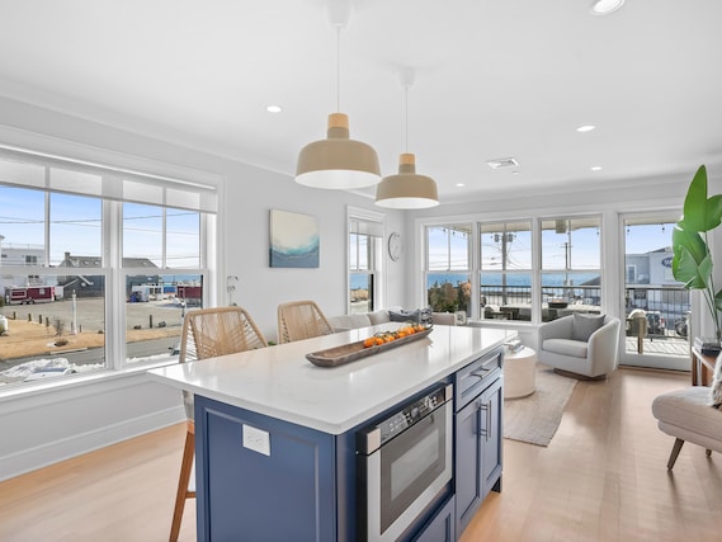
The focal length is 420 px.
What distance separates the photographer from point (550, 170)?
4874mm

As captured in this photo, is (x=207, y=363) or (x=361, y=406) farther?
(x=207, y=363)

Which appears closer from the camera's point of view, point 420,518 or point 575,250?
point 420,518

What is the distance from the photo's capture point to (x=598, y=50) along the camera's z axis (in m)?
2.21

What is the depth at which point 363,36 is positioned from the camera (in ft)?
6.92

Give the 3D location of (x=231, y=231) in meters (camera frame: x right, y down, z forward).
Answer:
(-1.27, -0.39, 4.11)

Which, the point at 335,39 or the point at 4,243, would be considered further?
the point at 4,243

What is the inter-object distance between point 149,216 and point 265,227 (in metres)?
1.21

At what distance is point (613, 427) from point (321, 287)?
334 centimetres

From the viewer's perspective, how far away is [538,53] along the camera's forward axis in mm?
2264

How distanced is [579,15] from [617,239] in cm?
443

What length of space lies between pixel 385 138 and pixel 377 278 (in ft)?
10.1

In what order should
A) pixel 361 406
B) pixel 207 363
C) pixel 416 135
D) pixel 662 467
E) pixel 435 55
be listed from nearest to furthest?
pixel 361 406 < pixel 207 363 < pixel 435 55 < pixel 662 467 < pixel 416 135

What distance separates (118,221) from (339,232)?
108 inches

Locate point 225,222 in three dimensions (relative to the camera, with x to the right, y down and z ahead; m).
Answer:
(-1.31, -0.47, 4.04)

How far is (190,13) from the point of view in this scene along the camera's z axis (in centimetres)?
194

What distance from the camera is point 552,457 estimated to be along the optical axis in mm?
2903

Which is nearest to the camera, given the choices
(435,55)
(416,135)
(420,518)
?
(420,518)

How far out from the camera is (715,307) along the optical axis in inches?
161

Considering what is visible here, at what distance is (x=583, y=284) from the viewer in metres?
5.80

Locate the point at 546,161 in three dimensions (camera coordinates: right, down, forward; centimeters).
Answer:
(202, -119, 449)

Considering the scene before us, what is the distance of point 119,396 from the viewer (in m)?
3.28

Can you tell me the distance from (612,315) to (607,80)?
152 inches
